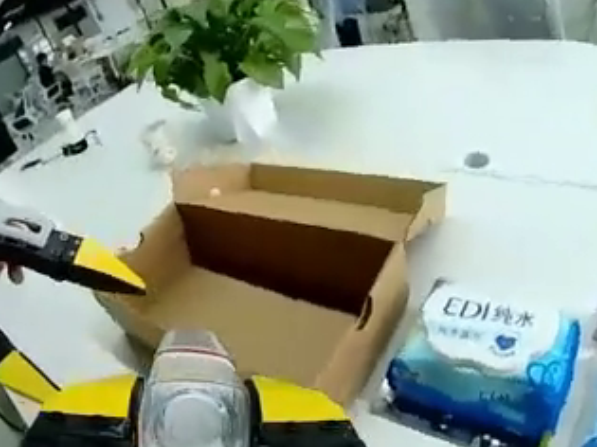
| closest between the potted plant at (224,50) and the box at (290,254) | The box |
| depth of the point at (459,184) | 503 mm |
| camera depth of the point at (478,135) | 579 mm |
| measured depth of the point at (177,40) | 566 mm |
